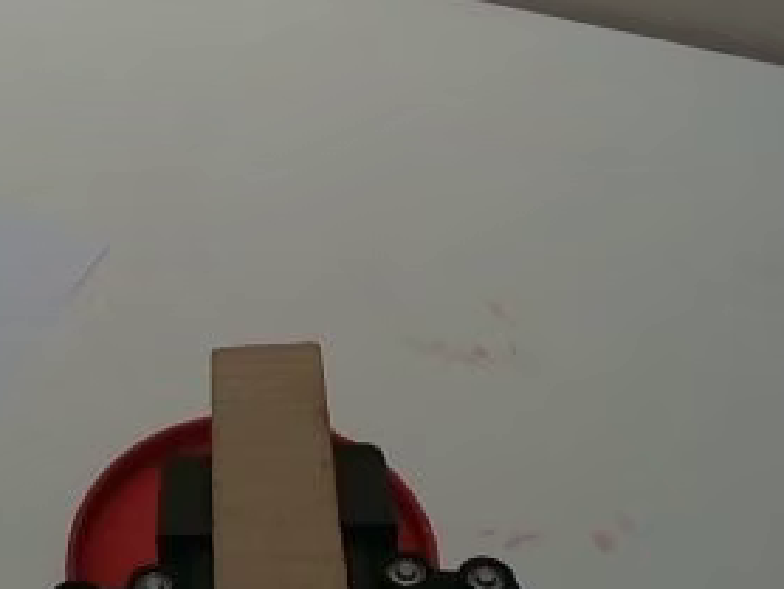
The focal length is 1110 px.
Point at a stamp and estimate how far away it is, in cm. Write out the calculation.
Pixel: (274, 494)
Opposite edges: (212, 526), (342, 520)
Apparent size = sqrt((342 - 212)^2 + (526 - 520)^2) = 130 px
Actual size: about 1.8 cm
Depth = focal length * actual size / apparent size = 1110 * 1.8 / 130 = 15.4 cm
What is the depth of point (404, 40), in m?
0.358
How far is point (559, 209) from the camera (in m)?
0.303
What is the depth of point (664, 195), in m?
0.309
